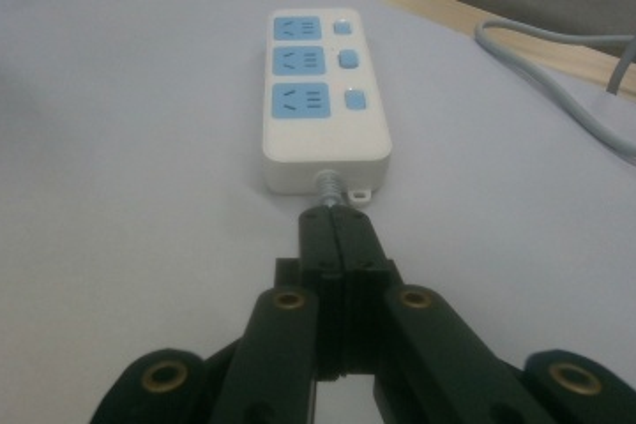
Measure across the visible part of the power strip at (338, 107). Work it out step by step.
Physical size ~ 6.9 cm
Endpoints: (265, 107), (382, 107)
Size in the image = 382 - 265 = 117 px
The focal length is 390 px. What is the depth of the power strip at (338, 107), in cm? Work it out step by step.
Distance = focal length * physical size / size in the image = 390 * 6.9 / 117 = 23.0 cm
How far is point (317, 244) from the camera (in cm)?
9.1
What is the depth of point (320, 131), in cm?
21.5
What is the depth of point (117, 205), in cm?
22.2
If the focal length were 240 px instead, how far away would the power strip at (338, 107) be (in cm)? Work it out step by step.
Distance = focal length * physical size / size in the image = 240 * 6.9 / 117 = 14.2 cm
